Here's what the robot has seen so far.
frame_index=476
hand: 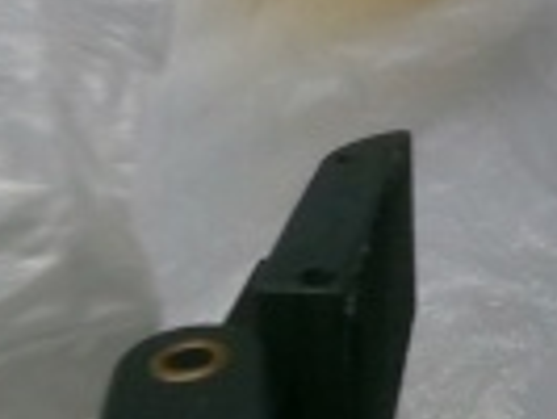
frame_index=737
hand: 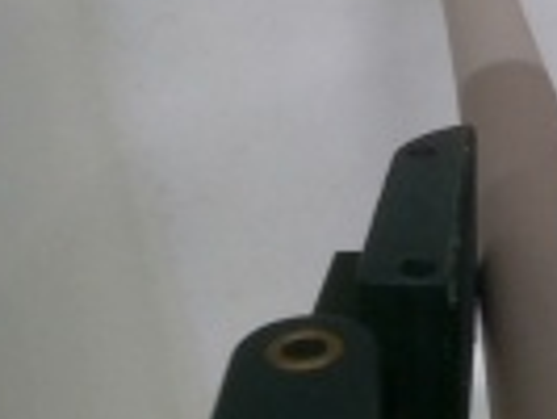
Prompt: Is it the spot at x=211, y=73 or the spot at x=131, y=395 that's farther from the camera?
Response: The spot at x=211, y=73.

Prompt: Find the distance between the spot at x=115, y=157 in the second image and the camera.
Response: 0.215 meters.

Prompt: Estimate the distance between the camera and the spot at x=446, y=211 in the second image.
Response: 0.085 meters.

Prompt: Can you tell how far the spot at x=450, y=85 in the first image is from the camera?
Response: 0.266 meters.

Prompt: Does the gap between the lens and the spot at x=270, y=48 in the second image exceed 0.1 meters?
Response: Yes.

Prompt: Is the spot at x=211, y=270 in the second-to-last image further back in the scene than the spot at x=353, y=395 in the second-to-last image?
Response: Yes.

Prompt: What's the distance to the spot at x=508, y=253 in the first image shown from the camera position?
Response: 0.225 meters.

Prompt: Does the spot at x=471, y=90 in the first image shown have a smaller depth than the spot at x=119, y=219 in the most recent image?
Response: No.

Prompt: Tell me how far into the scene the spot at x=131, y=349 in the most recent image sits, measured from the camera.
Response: 0.193 meters.

